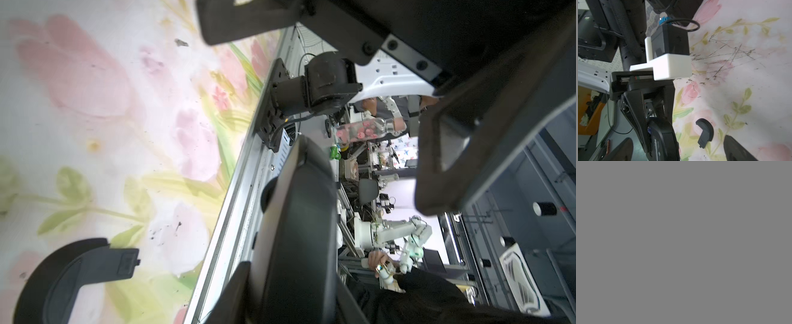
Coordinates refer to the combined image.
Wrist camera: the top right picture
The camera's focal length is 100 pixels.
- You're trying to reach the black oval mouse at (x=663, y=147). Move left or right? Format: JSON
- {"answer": "left"}
